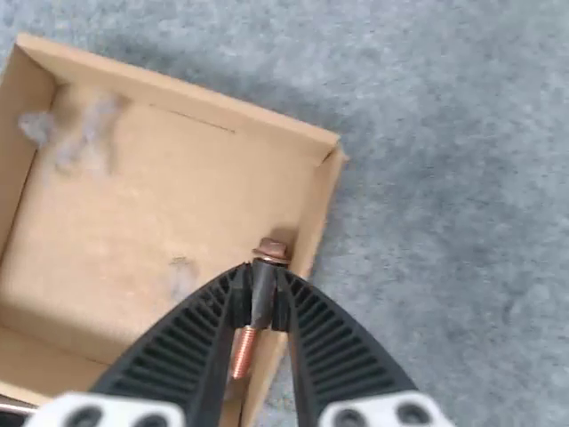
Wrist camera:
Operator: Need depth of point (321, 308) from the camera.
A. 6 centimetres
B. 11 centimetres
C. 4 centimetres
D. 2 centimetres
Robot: B
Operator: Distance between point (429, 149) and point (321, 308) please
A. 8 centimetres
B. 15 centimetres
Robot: B
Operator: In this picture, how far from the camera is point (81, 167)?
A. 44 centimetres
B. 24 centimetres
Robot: B
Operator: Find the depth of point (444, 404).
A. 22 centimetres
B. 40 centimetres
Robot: A
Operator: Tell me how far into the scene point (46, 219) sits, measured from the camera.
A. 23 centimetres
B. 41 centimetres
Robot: A
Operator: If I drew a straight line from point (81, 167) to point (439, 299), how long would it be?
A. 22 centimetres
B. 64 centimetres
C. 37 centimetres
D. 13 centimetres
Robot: A
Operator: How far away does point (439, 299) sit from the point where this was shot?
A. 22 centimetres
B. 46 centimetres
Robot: A
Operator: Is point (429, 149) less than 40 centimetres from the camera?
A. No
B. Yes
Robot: B
